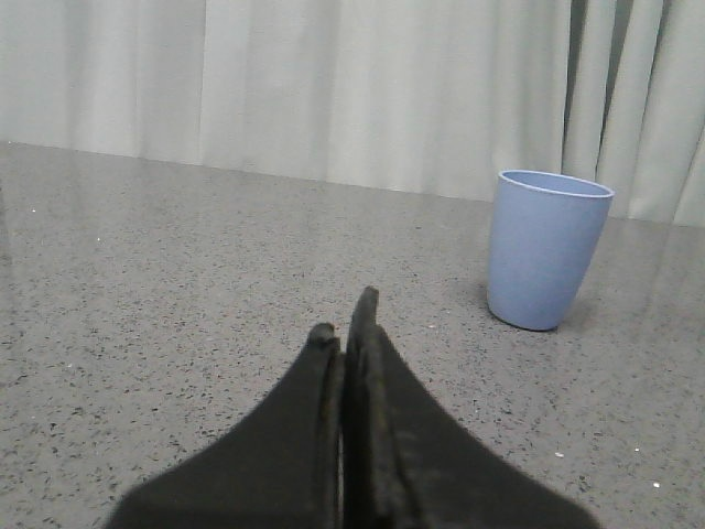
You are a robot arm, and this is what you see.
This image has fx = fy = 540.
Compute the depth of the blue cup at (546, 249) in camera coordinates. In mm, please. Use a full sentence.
The depth of the blue cup at (546, 249) is 365 millimeters.
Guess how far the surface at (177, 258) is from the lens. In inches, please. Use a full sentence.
The surface at (177, 258) has a depth from the camera of 17.7 inches.
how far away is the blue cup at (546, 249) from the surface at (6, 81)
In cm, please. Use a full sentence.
The direct distance between the surface at (6, 81) and the blue cup at (546, 249) works out to 76.4 centimeters.
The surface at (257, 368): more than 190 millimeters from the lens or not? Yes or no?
Yes.
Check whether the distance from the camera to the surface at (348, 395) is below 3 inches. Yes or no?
No.
